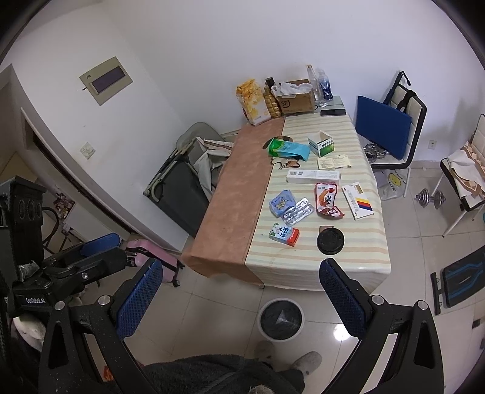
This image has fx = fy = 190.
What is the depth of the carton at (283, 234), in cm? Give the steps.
Real size ≈ 8.9 cm
Edge pixels: (271, 230), (297, 239)
Size in the image = √((297 - 271)² + (239 - 230)²) = 28 px
Depth = focal length · real size / size in the image = 190 · 8.9 / 28 = 60.4 cm
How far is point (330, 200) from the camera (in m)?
0.589
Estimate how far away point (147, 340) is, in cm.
120.4
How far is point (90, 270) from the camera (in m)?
0.094
